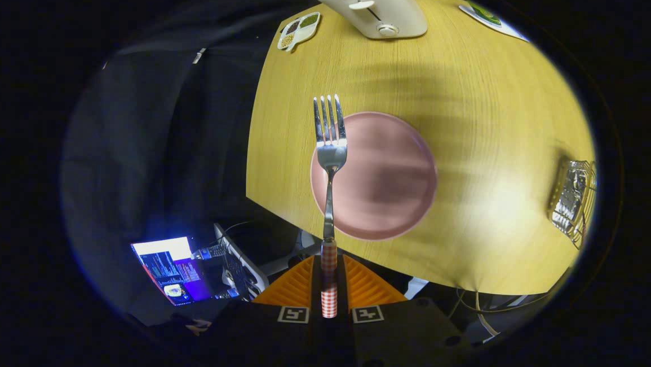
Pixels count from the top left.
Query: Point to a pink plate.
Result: (382, 178)
